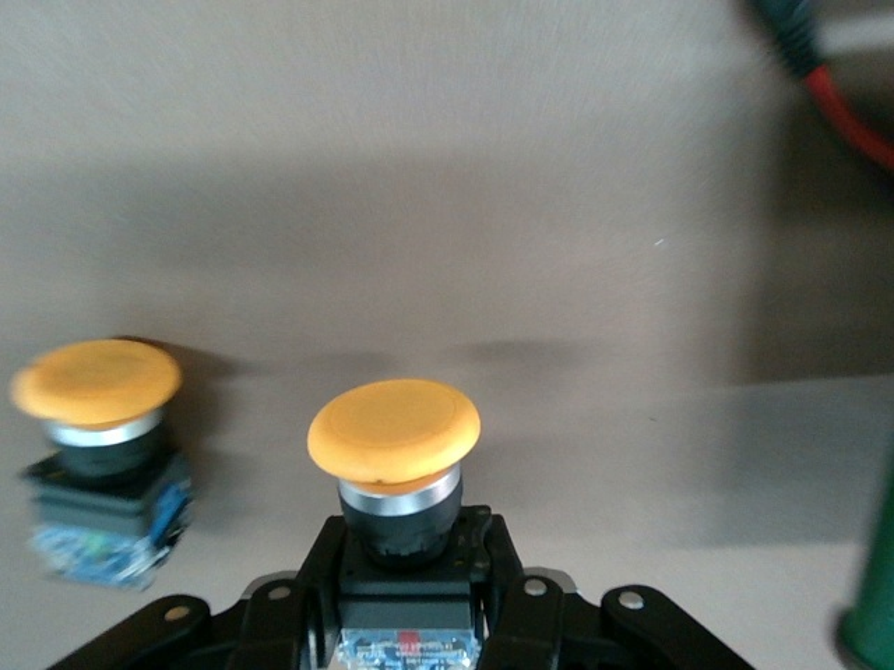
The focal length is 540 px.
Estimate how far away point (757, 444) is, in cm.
18.5
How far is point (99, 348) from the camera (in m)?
0.17
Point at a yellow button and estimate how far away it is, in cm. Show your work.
Location: (396, 432)
Edges: (309, 432), (479, 432)
Apparent size = 479 − 309 = 170 px
Actual size ≈ 3.9 cm
Depth = focal length × actual size / apparent size = 540 × 3.9 / 170 = 12.4 cm
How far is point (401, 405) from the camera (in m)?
0.13
